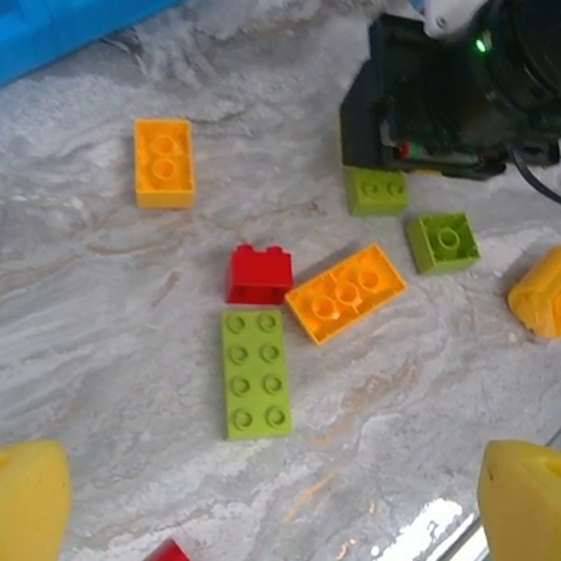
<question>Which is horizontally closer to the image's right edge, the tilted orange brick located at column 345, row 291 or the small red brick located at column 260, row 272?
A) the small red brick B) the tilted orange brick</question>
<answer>B</answer>
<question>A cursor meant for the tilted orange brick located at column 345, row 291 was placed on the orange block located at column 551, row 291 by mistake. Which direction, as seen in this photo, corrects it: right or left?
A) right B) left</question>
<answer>B</answer>
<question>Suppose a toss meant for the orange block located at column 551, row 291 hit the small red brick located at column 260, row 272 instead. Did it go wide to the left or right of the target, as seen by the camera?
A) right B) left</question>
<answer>B</answer>
